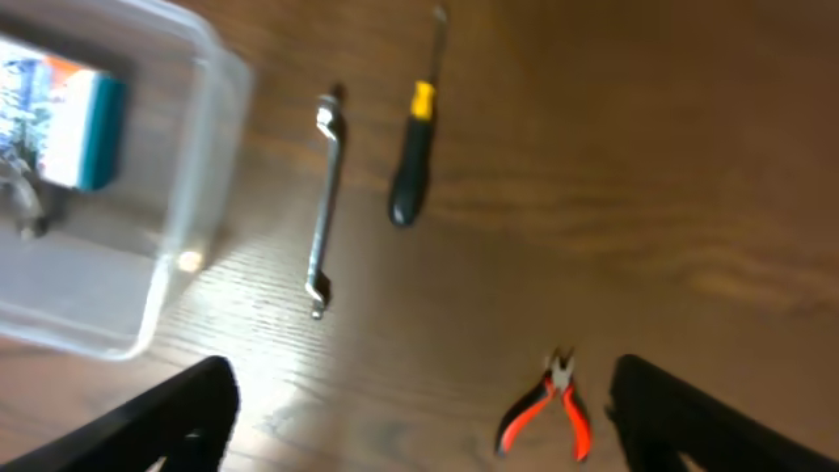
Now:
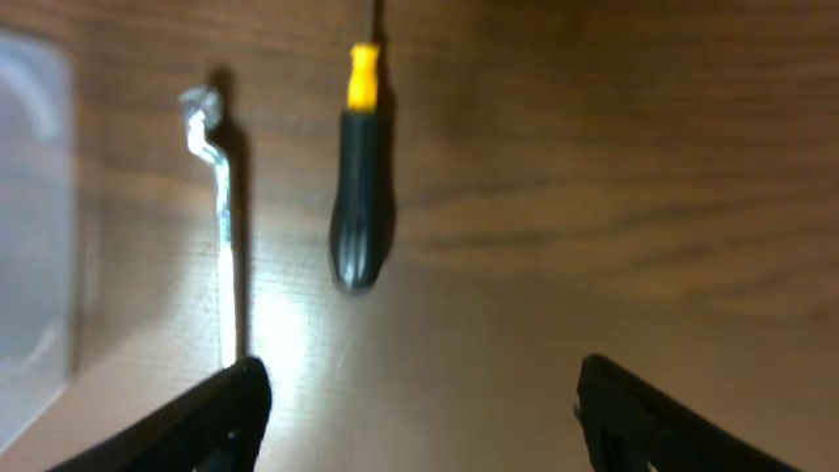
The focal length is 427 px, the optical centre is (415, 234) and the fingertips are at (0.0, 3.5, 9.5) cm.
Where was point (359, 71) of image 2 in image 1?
[420, 97]
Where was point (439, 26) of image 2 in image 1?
[467, 78]
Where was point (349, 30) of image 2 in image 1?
[414, 72]
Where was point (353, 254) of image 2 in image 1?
[403, 205]
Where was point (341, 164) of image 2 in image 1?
[402, 149]
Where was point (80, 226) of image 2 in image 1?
[236, 170]
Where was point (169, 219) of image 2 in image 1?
[291, 170]
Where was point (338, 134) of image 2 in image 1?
[403, 131]
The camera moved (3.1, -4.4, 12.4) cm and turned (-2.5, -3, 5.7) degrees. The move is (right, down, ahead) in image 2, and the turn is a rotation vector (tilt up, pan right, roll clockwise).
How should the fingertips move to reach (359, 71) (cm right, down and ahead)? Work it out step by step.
Same point in image 1: (420, 97)
Lens distortion: small
Corrected for the turn = (420, 97) rotated by (2.5, 3, -5.7) degrees = (428, 75)
Shift in x = 428 - 359 = 69 px
Pixels from centre = 428 - 415 = 13 px
Depth = (focal length · move right - pixels from centre · move ahead) / shift = (427 · 3.1 - 13 · 12.4) / 69 = (1323.7 - 161.2) / 69 = 1162.5 / 69 = 16.8 cm
Right of the camera = (x - centre x) · depth / focal length = (359 - 415) · 16.8 / 427 = -2.2 cm
Down from the camera = (y - centre y) · depth / focal length = (71 - 234) · 16.8 / 427 = -6.4 cm
From the fingertips = (right, down, depth) - fingertips = (-2.2, -6.4, 16.8) - (0.0, 3.5, 9.5) = (-2.2, -9.9, 7.3) cm
Would closing now pinch that exact spot? no
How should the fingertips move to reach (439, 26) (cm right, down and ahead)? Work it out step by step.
Same point in image 1: (467, 78)
Lens distortion: small
Corrected for the turn = (467, 78) rotated by (2.5, 3, -5.7) degrees = (474, 50)
Shift in x = 474 - 439 = 35 px
Pixels from centre = 474 - 415 = 59 px
Depth = (focal length · move right - pixels from centre · move ahead) / shift = (427 · 3.1 - 59 · 12.4) / 35 = (1323.7 - 731.6) / 35 = 592.1 / 35 = 16.9 cm
Right of the camera = (x - centre x) · depth / focal length = (439 - 415) · 16.9 / 427 = 0.9 cm
Down from the camera = (y - centre y) · depth / focal length = (26 - 234) · 16.9 / 427 = -8.2 cm
From the fingertips = (right, down, depth) - fingertips = (0.9, -8.2, 16.9) - (0.0, 3.5, 9.5) = (0.9, -11.7, 7.4) cm
Would closing now pinch that exact spot? no
